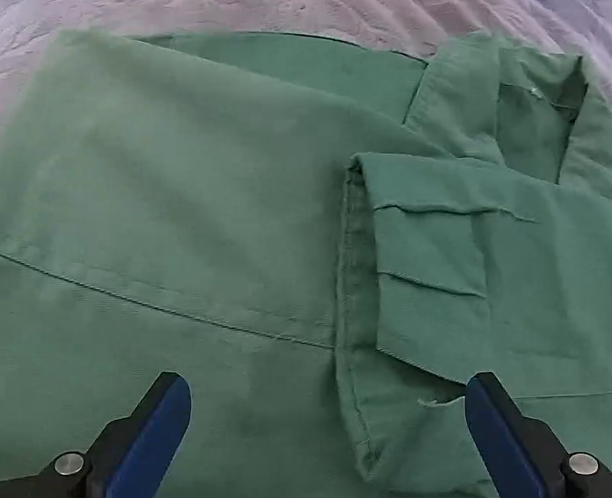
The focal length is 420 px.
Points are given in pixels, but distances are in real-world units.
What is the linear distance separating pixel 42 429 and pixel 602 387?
23.8cm

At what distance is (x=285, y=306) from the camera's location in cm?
15.7

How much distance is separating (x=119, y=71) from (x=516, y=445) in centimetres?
20.1

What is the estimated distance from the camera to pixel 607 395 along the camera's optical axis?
0.164 m

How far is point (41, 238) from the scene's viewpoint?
0.131 metres

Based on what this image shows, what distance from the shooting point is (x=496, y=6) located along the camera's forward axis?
0.309 metres

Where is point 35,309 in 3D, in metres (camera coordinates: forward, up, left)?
(0.120, -0.020, 0.091)

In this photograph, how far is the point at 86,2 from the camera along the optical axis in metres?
0.215

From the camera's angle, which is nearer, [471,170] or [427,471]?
[427,471]

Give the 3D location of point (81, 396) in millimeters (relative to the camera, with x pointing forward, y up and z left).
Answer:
(116, -46, 72)

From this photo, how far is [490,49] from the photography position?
0.787 ft

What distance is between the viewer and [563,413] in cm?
15.7

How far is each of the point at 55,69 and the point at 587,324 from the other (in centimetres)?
28.8

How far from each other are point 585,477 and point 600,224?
0.190 m

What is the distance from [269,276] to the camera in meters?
0.158

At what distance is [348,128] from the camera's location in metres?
0.185

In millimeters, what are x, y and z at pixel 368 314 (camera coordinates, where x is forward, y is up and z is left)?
(158, -25, -23)

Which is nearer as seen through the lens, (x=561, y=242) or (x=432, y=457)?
(x=432, y=457)

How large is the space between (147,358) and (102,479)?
6.9cm

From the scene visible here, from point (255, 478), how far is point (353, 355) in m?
0.057

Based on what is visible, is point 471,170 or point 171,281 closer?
point 171,281
